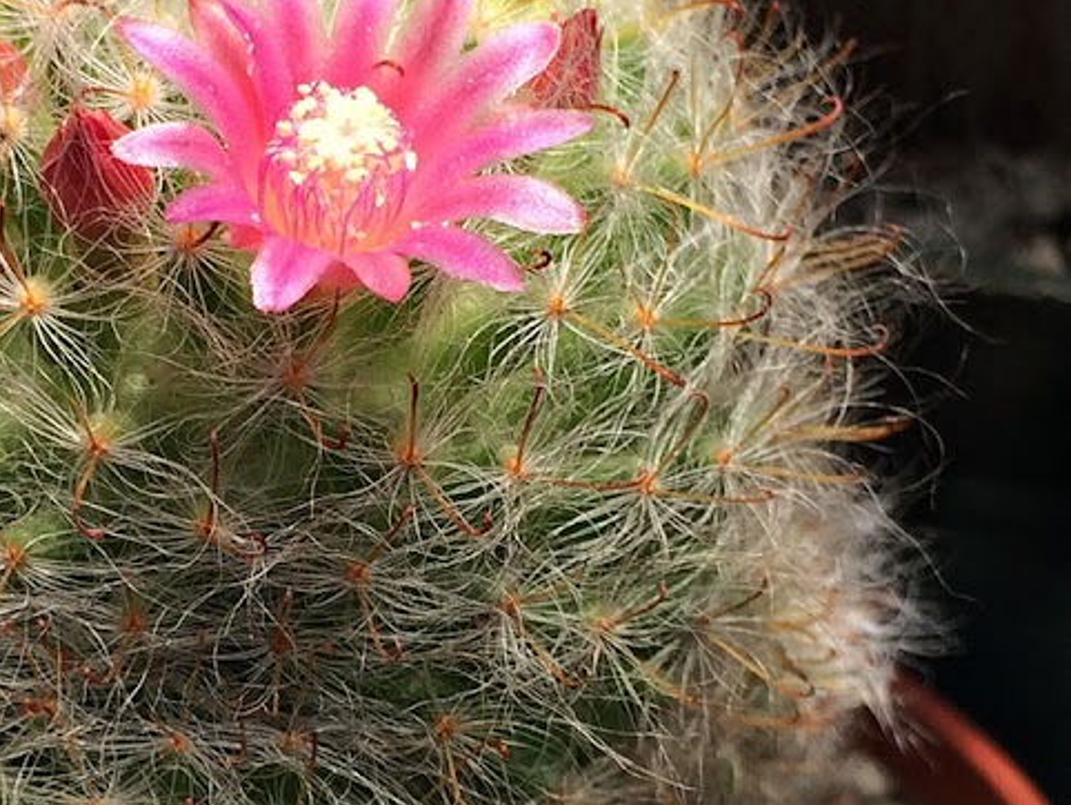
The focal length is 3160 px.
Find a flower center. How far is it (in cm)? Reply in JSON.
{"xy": [336, 170], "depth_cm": 11.9}
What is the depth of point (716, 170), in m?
0.135
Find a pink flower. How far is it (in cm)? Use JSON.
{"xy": [356, 125], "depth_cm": 12.0}
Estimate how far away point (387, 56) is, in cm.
12.5
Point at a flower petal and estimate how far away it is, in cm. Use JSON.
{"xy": [498, 145], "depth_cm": 12.1}
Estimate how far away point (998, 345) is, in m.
0.190
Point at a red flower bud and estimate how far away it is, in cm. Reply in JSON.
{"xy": [92, 176], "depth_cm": 12.4}
